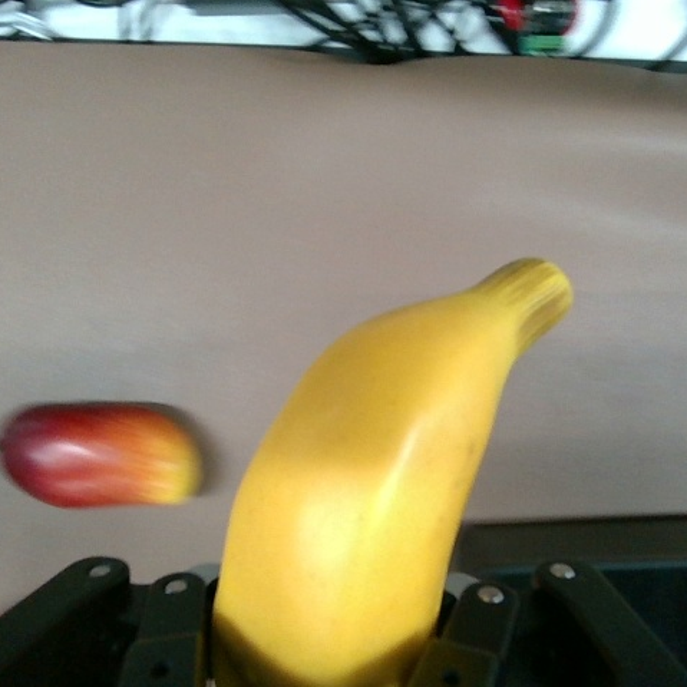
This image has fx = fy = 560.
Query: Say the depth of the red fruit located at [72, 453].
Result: 321 mm.
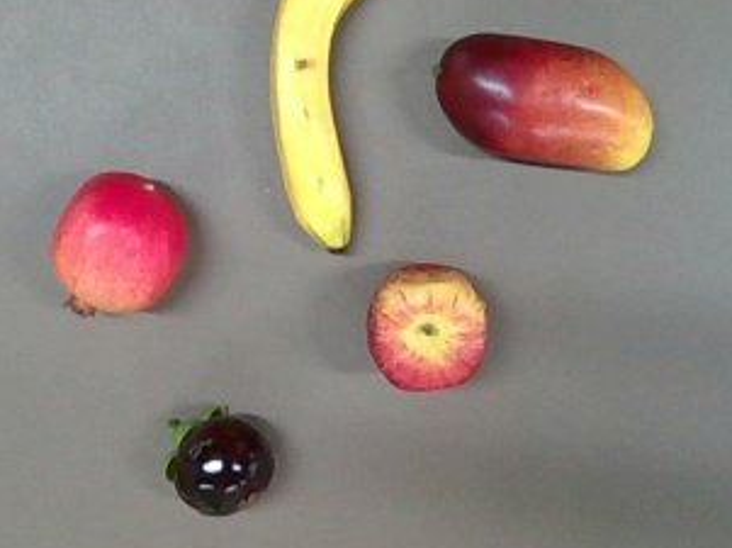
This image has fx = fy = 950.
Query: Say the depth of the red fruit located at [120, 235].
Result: 514 mm.
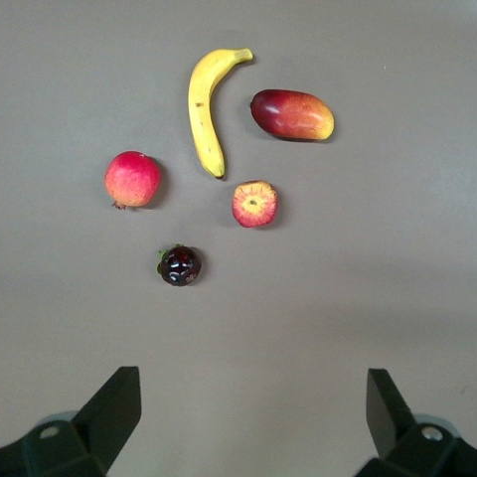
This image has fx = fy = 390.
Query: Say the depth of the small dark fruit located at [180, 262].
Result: 564 mm.
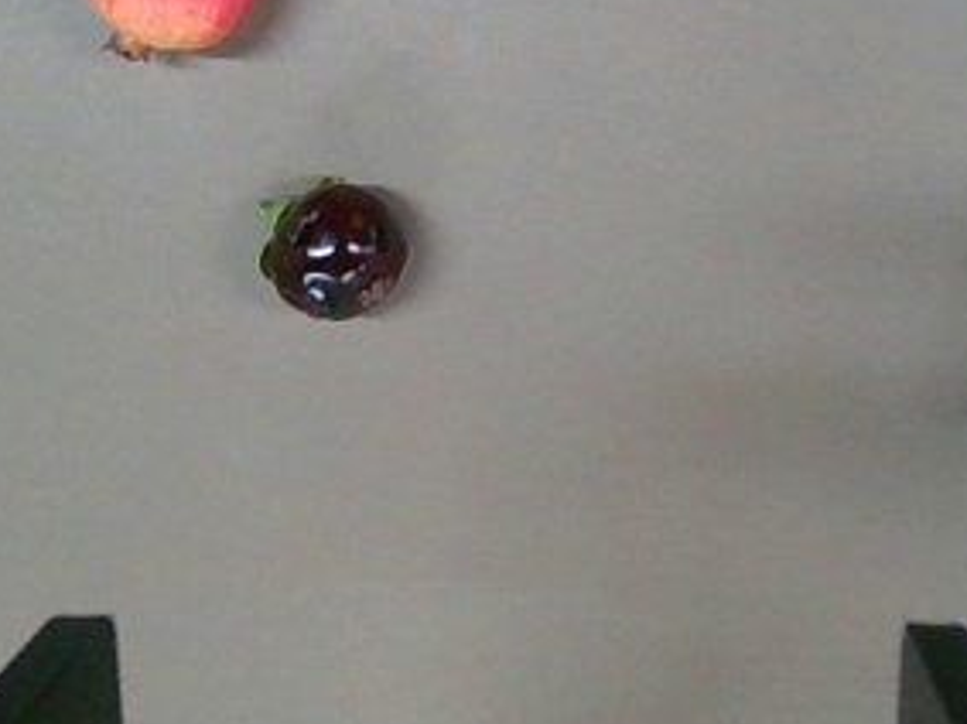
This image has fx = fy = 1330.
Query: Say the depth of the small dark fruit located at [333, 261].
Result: 572 mm.
